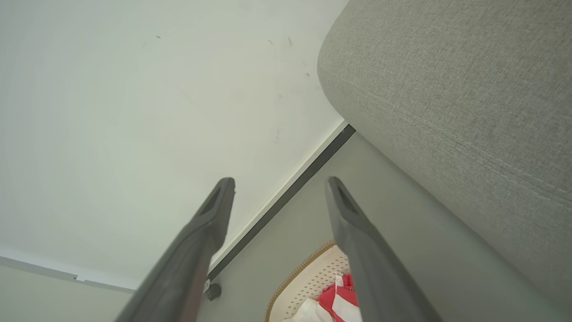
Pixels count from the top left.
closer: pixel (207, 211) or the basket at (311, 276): pixel (207, 211)
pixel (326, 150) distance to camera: 769mm
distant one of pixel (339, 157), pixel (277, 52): pixel (339, 157)
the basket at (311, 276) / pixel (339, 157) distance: 404mm
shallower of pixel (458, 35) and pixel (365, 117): pixel (458, 35)
